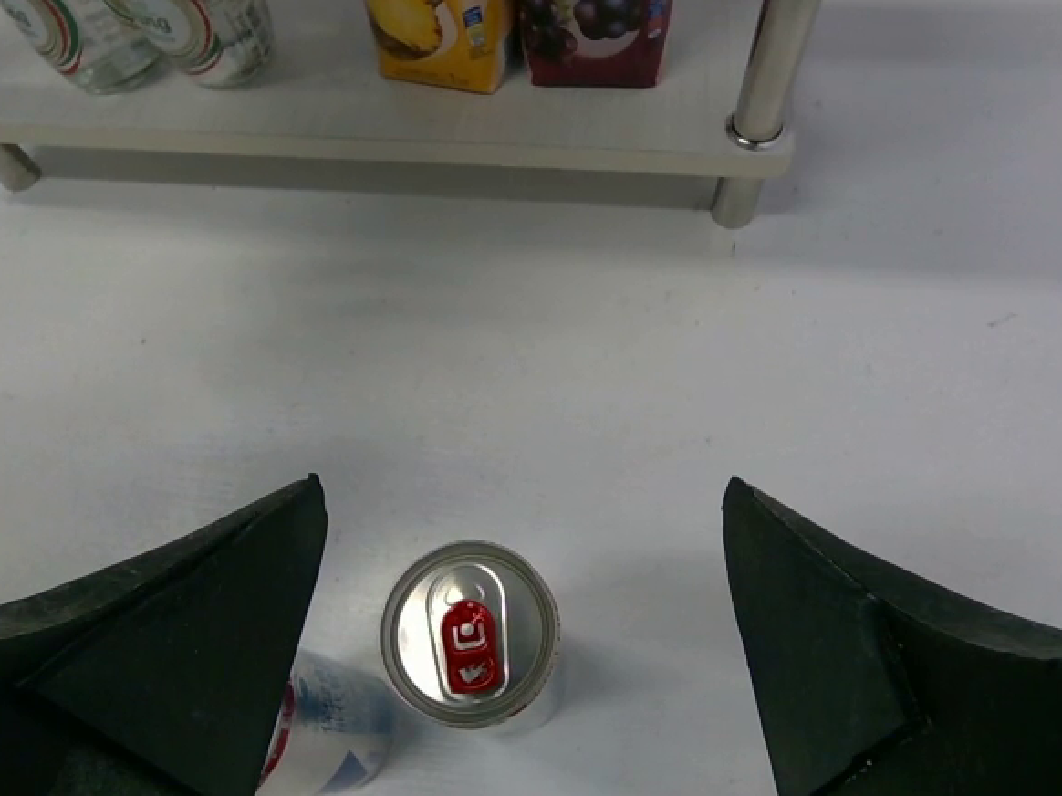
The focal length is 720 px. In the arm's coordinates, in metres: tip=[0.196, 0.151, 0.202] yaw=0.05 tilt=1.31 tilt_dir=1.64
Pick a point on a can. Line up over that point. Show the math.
Can: pixel (471, 616)
Where the gripper would land: (544, 573)
Gap right in the picture ≈ -0.022 m
Gap up in the picture ≈ -0.012 m
Picture right, in the arm's axes = (cos(yaw), sin(yaw)) = (cos(0.05), sin(0.05)) = (0.999, 0.050)
Picture up, in the arm's axes = (-sin(yaw), cos(yaw)) = (-0.050, 0.999)
Move = gap right × picture right + gap up × picture up = -0.022 × (0.999, 0.050) + (-0.012) × (-0.050, 0.999) = (-0.021, -0.013) m
Target = tip + move = (0.196, 0.151) + (-0.021, -0.013) = (0.175, 0.138) m
Length of the move = √((-0.021)² + (-0.013)²) = 0.025 m
Lined up already (within 0.02 m)? 0.025 ≥ 0.02, so no
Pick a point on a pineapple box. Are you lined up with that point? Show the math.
Pineapple box: pixel (440, 28)
Where the gripper would land: (544, 573)
Gap right in the picture ≈ -0.055 m
Gap up in the picture ≈ 0.274 m
Picture right, in the arm's axes = (cos(yaw), sin(yaw)) = (cos(0.05), sin(0.05)) = (0.999, 0.050)
Picture up, in the arm's axes = (-sin(yaw), cos(yaw)) = (-0.050, 0.999)
Move = gap right × picture right + gap up × picture up = -0.055 × (0.999, 0.050) + 0.274 × (-0.050, 0.999) = (-0.069, 0.271) m
Target = tip + move = (0.196, 0.151) + (-0.069, 0.271) = (0.127, 0.422) m
Length of the move = √((-0.069)² + 0.271²) = 0.280 m
Lined up (within 0.02 m)? 0.280 ≥ 0.02, so no
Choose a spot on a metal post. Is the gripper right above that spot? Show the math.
Metal post: pixel (752, 119)
Where the gripper would land: (544, 573)
Gap right in the picture ≈ 0.097 m
Gap up in the picture ≈ 0.236 m
Picture right, in the arm's axes = (cos(yaw), sin(yaw)) = (cos(0.05), sin(0.05)) = (0.999, 0.050)
Picture up, in the arm's axes = (-sin(yaw), cos(yaw)) = (-0.050, 0.999)
Move = gap right × picture right + gap up × picture up = 0.097 × (0.999, 0.050) + 0.236 × (-0.050, 0.999) = (0.085, 0.241) m
Target = tip + move = (0.196, 0.151) + (0.085, 0.241) = (0.281, 0.392) m
Length of the move = √(0.085² + 0.241²) = 0.256 m
Lined up (within 0.02 m)? 0.256 ≥ 0.02, so no
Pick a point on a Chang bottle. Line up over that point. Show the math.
Chang bottle: pixel (62, 15)
Where the gripper would land: (544, 573)
Gap right in the picture ≈ -0.245 m
Gap up in the picture ≈ 0.283 m
Picture right, in the arm's axes = (cos(yaw), sin(yaw)) = (cos(0.05), sin(0.05)) = (0.999, 0.050)
Picture up, in the arm's axes = (-sin(yaw), cos(yaw)) = (-0.050, 0.999)
Move = gap right × picture right + gap up × picture up = -0.245 × (0.999, 0.050) + 0.283 × (-0.050, 0.999) = (-0.259, 0.270) m
Target = tip + move = (0.196, 0.151) + (-0.259, 0.270) = (-0.063, 0.421) m
Length of the move = √((-0.259)² + 0.270²) = 0.374 m
Lined up already (within 0.02 m)? 0.374 ≥ 0.02, so no
